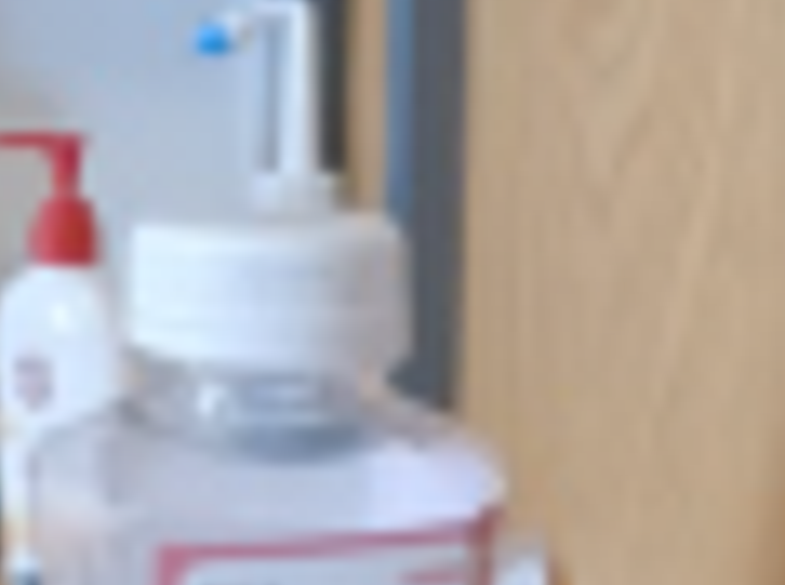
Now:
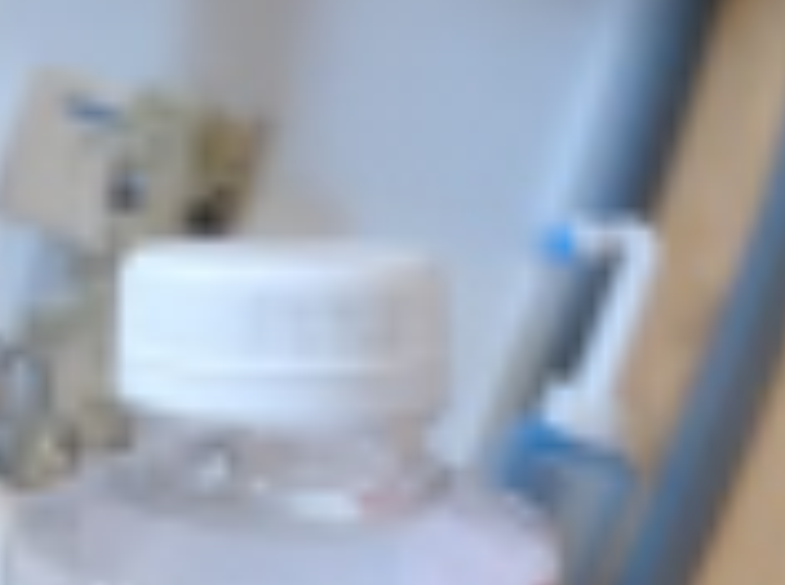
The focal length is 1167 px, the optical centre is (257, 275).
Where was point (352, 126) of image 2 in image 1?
[37, 12]
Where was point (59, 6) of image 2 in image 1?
out of view
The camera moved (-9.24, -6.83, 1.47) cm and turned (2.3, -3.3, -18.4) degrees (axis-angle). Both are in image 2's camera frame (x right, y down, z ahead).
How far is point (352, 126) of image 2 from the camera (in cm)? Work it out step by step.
Same point in image 1: (37, 12)
Lens distortion: too large to triangulate
Depth ≈ 65.1 cm
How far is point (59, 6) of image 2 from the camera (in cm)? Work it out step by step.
Same point in image 1: out of view, so can't triangulate
Depth ≈ 61.9 cm
